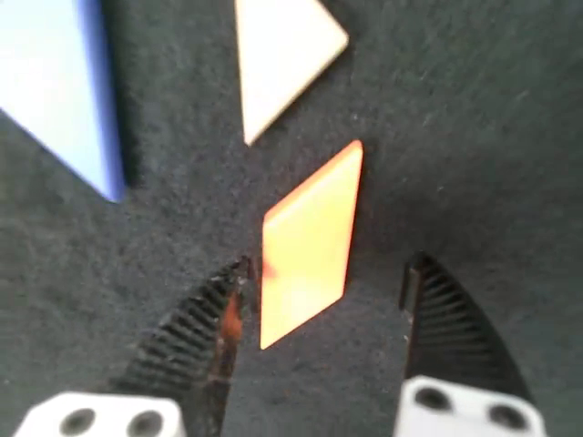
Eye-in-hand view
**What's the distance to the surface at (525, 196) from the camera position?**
That's 11.9 cm.

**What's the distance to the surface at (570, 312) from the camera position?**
That's 13.8 cm.

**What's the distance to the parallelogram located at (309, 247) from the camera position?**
That's 12.5 cm.

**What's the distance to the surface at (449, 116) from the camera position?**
That's 10.9 cm.

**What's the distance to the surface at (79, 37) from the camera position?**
That's 9.5 cm.

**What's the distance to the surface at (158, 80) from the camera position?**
That's 10.7 cm.

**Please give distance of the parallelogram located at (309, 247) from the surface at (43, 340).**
Somewhere around 10.6 cm.

